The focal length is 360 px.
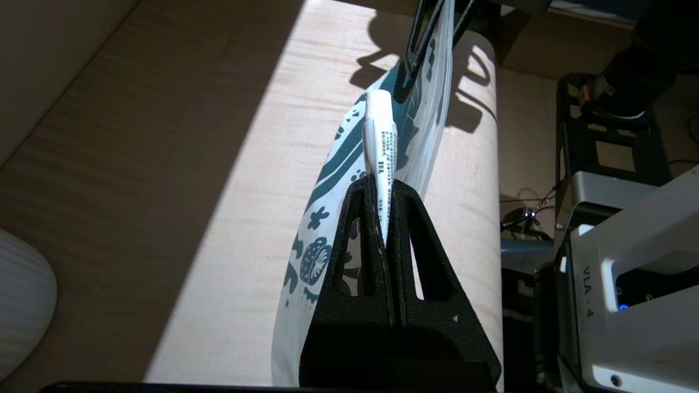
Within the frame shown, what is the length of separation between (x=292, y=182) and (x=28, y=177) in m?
0.173

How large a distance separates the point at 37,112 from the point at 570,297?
577 millimetres

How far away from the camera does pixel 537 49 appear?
4.416 feet

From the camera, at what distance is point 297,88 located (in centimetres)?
31.1

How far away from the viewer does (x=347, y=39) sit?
0.349 m

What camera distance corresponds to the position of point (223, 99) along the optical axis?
0.294 metres

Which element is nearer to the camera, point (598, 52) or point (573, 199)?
point (573, 199)

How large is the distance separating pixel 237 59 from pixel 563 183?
19.20 inches

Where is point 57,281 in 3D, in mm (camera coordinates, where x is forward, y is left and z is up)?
(207, 171, -49)

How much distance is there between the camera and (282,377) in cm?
19.5

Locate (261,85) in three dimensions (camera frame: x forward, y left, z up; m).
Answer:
(0.306, 0.076, 0.096)

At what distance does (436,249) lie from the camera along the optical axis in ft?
0.321

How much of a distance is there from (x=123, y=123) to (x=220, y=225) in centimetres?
11.6

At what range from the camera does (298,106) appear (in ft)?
0.987

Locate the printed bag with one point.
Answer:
(322,196)

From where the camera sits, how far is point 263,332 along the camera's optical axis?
210 millimetres

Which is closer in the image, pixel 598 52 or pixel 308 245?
pixel 308 245

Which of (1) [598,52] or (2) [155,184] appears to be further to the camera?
(1) [598,52]
